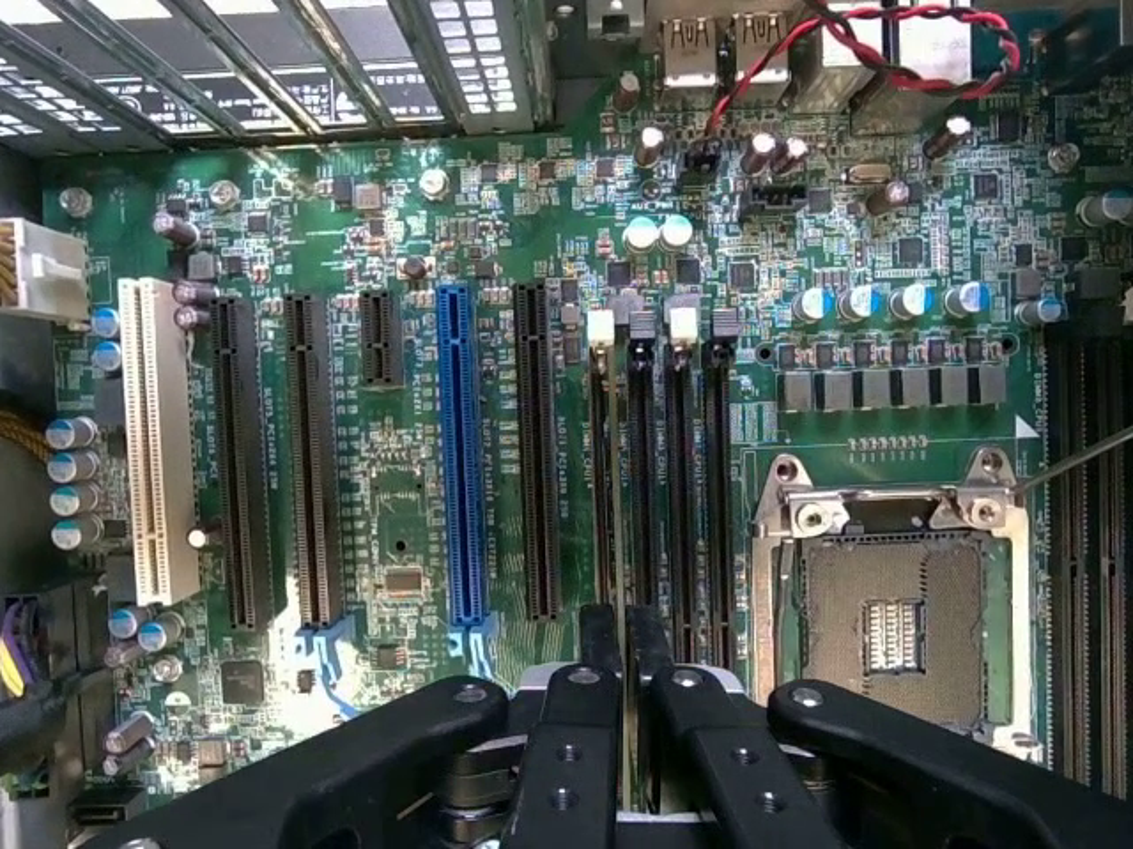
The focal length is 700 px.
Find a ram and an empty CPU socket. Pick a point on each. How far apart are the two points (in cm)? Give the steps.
Ram: pixel (618, 478), depth ~ 19.0 cm
Empty CPU socket: pixel (894, 619), depth ~ 19.2 cm
Difference across the image ~ 8.7 cm
Depth difference = 19.2 - 19.0 = 0.2 cm
Total distance = sqrt(difference across the image**2 + depth difference**2) = sqrt(8.7**2 + 0.2**2) = 8.7 cm
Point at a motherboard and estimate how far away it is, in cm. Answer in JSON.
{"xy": [390, 460], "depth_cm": 19.6}
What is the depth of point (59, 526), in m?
0.188
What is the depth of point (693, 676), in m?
0.114
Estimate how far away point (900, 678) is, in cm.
19.3
